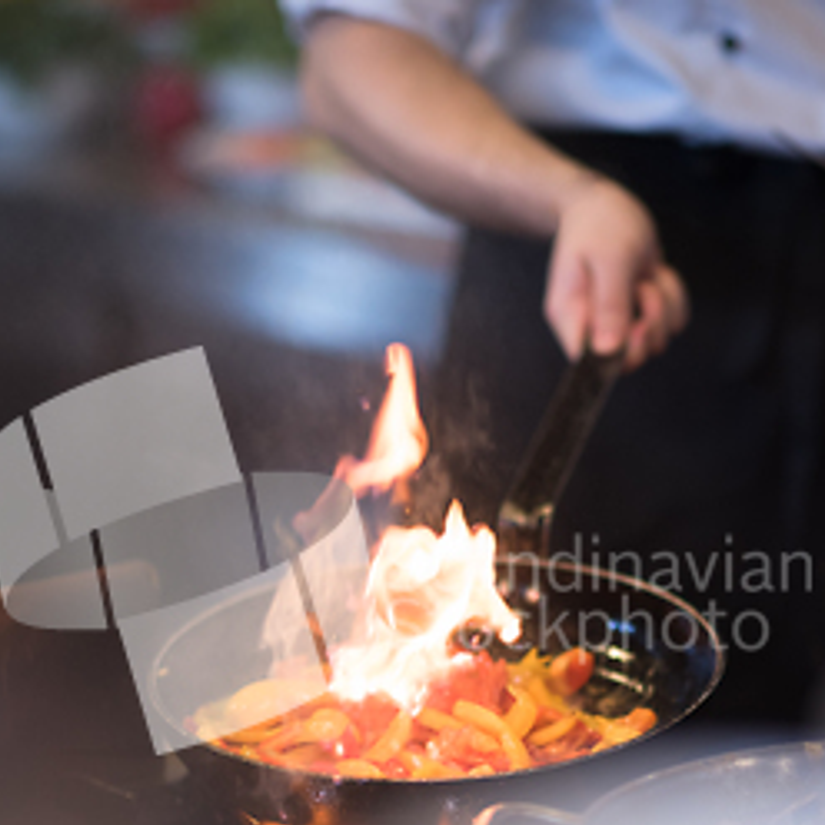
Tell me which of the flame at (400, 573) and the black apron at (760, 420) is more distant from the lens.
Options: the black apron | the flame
the black apron
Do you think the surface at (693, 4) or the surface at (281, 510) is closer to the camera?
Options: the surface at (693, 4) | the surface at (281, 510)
the surface at (281, 510)
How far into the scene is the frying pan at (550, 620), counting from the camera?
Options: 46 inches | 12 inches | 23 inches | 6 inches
46 inches
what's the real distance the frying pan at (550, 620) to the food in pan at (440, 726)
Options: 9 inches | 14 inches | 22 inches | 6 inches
6 inches
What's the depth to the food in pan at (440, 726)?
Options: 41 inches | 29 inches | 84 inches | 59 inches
41 inches
